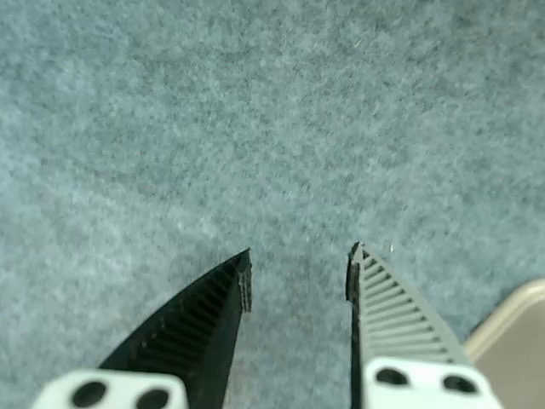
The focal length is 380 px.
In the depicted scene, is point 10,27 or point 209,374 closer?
point 209,374

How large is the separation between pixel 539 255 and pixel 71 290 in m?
0.175

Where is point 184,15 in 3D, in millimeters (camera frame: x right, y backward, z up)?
(-27, -122, 59)

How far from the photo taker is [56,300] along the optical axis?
146 millimetres

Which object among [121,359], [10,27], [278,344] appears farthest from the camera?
[278,344]

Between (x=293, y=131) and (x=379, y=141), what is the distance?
0.030 meters

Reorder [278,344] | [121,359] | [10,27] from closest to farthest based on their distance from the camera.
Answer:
[121,359]
[10,27]
[278,344]

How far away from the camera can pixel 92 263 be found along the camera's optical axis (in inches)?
5.60

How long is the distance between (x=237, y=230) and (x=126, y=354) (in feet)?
0.208

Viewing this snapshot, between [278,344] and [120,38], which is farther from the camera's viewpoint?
[278,344]

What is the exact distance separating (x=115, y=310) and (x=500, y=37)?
165 mm

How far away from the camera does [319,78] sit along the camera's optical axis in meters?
0.127

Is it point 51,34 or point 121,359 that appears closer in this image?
point 121,359

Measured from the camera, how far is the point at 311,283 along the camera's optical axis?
0.145m

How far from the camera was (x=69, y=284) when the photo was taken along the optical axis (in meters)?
0.144

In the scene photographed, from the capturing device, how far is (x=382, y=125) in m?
0.131

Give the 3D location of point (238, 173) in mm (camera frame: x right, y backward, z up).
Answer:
(-11, -134, 11)

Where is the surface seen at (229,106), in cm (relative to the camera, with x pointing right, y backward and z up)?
(-1.4, -12.9, 3.3)

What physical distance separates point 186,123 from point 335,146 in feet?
0.167

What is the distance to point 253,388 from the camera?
0.514ft

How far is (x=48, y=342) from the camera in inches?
5.91

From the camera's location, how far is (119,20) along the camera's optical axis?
122 mm
